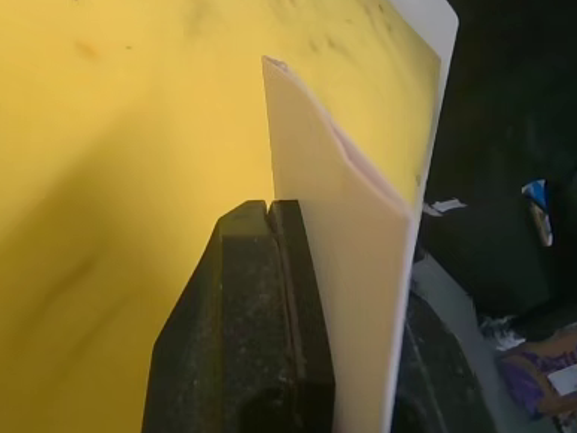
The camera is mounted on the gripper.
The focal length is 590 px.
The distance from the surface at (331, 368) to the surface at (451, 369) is 13 mm.
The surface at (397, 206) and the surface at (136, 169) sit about 116 mm from each other.
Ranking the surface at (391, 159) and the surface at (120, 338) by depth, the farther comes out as the surface at (391, 159).
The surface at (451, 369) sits 65 mm from the camera.
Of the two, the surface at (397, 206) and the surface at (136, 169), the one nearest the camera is the surface at (397, 206).
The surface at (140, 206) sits 154 mm from the camera.
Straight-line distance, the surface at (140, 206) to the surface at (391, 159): 163 mm.
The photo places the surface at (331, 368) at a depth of 62 mm.
